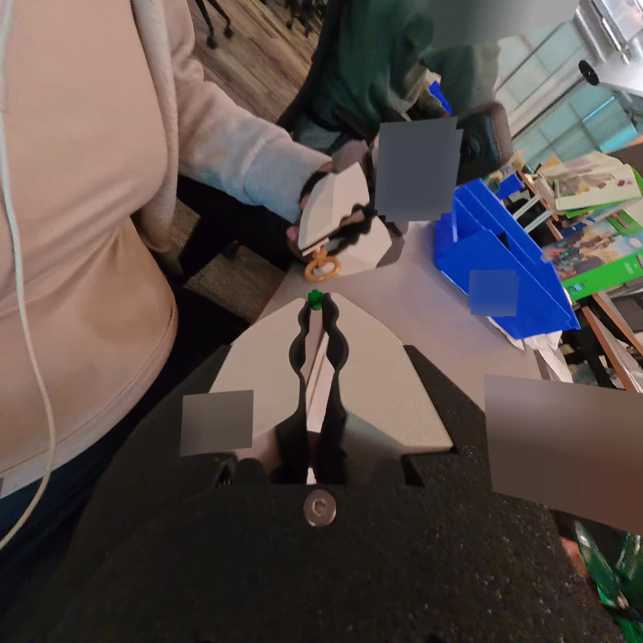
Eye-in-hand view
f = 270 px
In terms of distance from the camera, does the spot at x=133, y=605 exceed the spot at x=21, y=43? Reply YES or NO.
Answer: NO.
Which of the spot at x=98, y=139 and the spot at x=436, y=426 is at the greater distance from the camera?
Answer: The spot at x=98, y=139.
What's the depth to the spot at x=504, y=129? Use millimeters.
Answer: 180 millimetres.
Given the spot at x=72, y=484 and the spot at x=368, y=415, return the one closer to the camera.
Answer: The spot at x=368, y=415.
